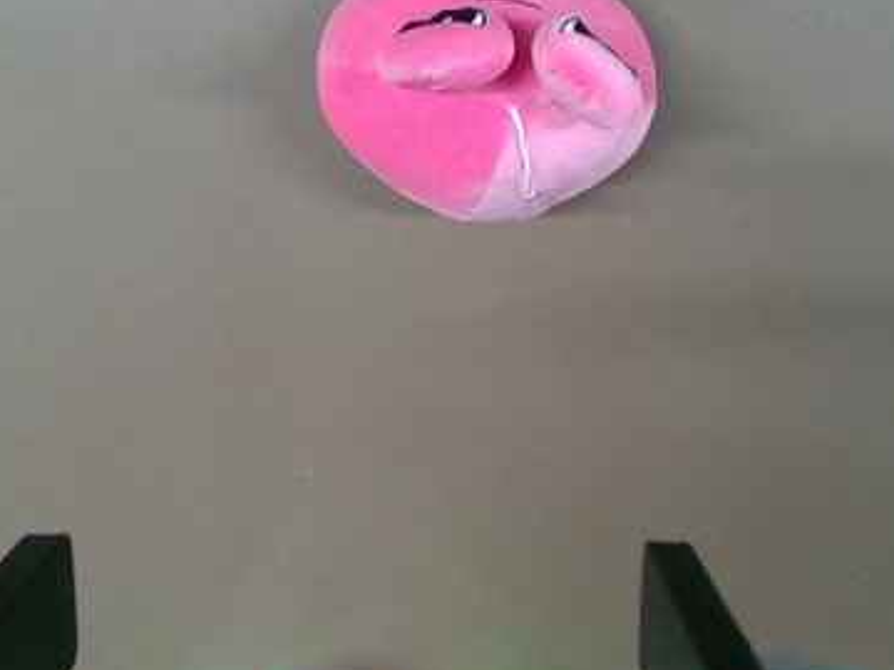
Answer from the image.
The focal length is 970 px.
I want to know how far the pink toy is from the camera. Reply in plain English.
44.3 centimetres, roughly.
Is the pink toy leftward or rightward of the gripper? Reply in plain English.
I'd say right.
